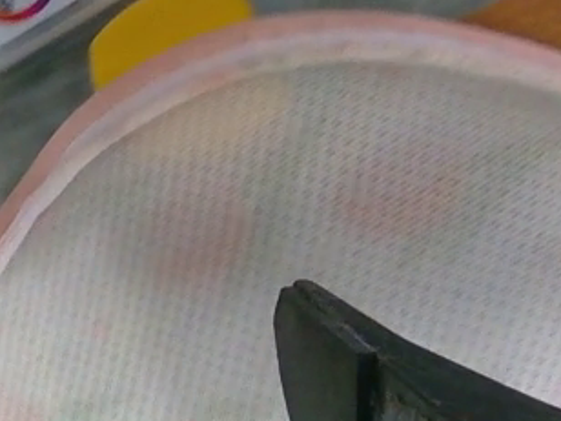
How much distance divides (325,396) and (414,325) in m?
0.075

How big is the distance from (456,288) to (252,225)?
0.156 feet

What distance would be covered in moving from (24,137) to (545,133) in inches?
5.27

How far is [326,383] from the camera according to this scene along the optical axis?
0.118 meters

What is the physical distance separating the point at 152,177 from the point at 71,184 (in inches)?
0.81

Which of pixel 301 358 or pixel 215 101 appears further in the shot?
pixel 215 101

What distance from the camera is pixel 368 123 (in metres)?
0.184

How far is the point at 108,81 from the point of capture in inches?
7.50

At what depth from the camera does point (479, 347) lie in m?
0.194

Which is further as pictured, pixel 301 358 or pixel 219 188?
pixel 219 188

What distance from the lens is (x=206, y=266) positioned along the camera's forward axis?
189 mm

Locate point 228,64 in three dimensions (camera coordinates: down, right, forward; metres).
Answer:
(-0.033, -0.012, 0.180)

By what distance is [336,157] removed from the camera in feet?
0.607

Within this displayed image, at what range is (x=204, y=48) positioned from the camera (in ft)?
0.588

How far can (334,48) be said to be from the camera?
177mm

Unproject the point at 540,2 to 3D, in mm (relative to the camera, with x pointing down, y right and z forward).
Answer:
(-51, 61, 209)

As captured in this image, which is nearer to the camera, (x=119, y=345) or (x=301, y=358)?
(x=301, y=358)

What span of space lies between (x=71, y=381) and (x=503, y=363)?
10.3 cm

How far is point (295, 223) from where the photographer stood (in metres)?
0.186

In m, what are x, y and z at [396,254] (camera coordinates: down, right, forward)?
(0.010, 0.025, 0.187)
